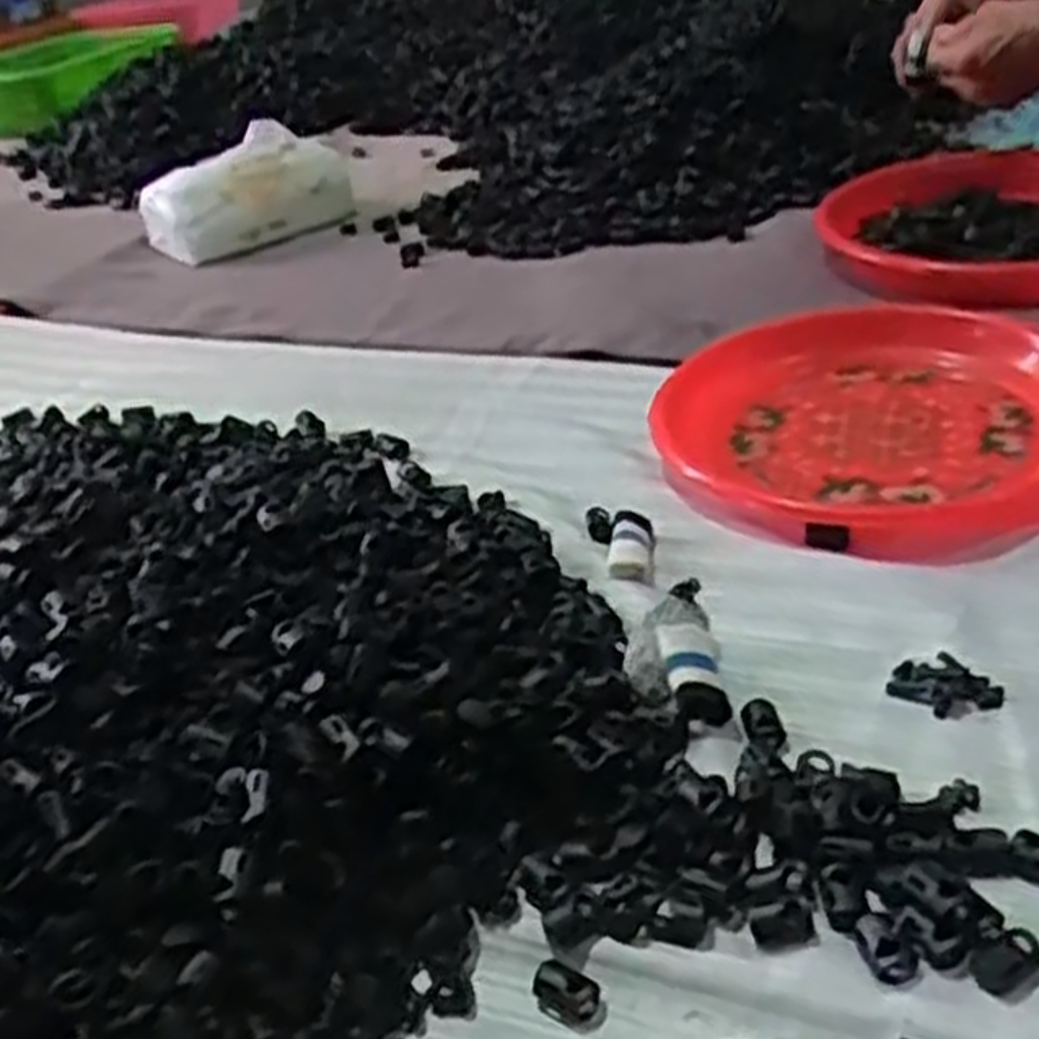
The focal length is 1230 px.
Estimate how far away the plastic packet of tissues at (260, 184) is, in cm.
104.0
